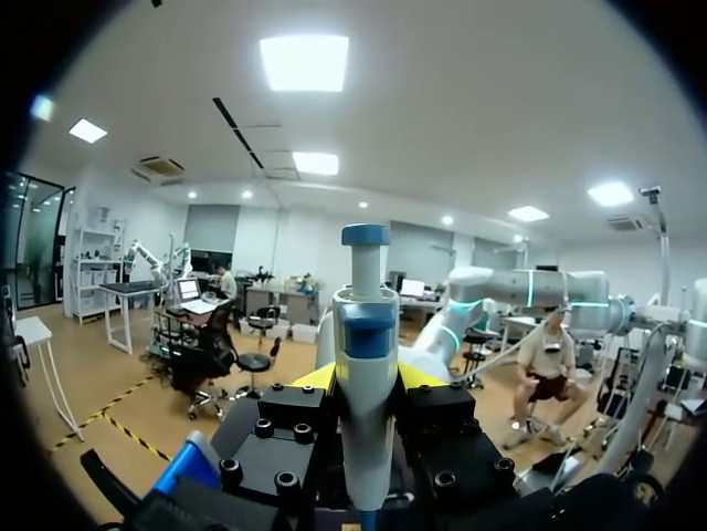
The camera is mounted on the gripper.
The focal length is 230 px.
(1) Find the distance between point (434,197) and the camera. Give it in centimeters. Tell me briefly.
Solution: The camera sees point (434,197) at a depth of 382 cm.
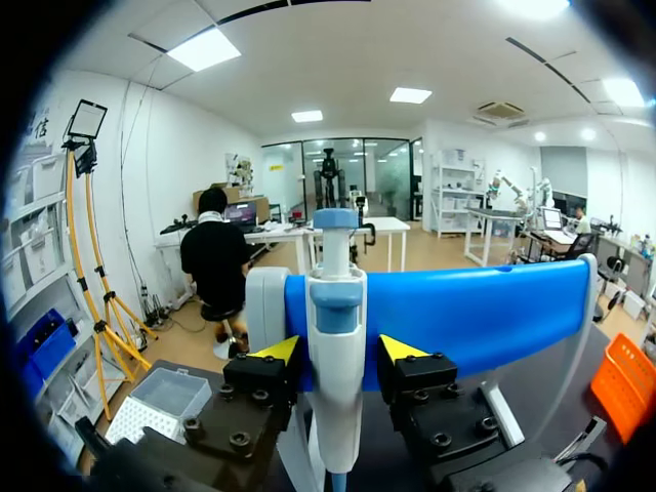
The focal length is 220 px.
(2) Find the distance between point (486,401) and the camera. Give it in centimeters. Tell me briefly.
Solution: The camera sees point (486,401) at a depth of 24 cm.
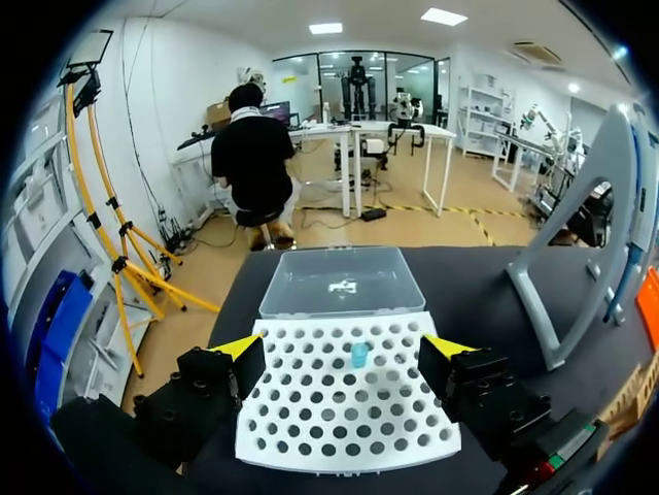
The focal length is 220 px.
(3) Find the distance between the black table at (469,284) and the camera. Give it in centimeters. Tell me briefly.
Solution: The camera sees the black table at (469,284) at a depth of 25 cm.
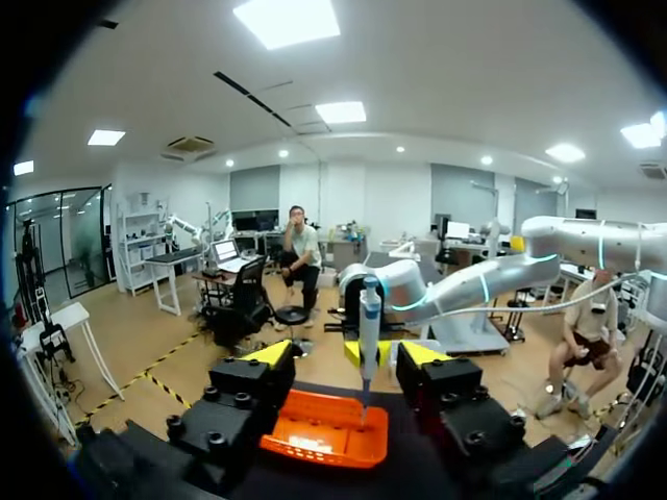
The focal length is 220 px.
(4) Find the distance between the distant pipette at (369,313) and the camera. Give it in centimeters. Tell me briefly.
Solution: The camera sees the distant pipette at (369,313) at a depth of 25 cm.
